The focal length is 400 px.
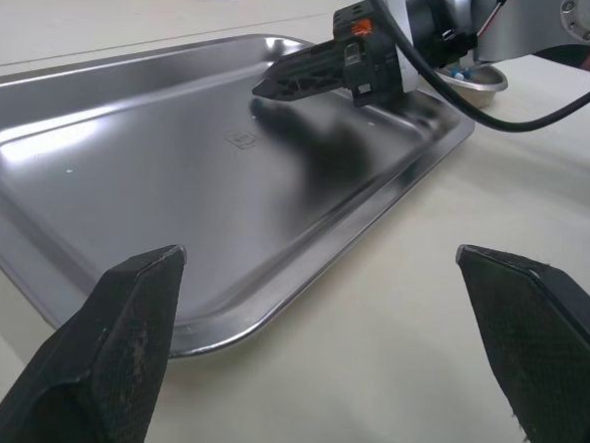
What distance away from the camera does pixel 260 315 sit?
0.405 ft

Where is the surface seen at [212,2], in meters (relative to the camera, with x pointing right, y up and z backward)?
(-0.111, 0.293, -0.524)

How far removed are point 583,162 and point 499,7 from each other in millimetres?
166

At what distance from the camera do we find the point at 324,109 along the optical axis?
31.1 centimetres

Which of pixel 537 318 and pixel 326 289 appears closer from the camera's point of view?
pixel 537 318

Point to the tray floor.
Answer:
(167, 161)

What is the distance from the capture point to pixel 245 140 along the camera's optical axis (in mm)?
255

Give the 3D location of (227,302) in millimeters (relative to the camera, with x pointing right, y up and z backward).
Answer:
(-26, -31, -153)

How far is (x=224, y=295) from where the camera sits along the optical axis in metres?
0.16

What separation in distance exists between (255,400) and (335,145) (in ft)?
0.60

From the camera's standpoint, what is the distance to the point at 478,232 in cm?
22.2

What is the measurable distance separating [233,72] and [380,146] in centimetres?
14.6

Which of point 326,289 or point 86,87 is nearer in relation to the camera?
point 326,289

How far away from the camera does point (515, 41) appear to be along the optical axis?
0.792ft

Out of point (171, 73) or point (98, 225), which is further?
point (171, 73)

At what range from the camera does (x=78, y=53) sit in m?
0.33

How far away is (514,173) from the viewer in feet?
0.94

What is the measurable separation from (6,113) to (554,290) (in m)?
0.26
